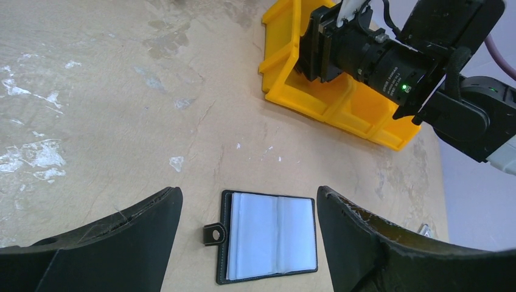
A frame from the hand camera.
How far is it from the fingertips to the card holder seen at (219, 240) (millimetres)? A rough figure will do.
=> 139
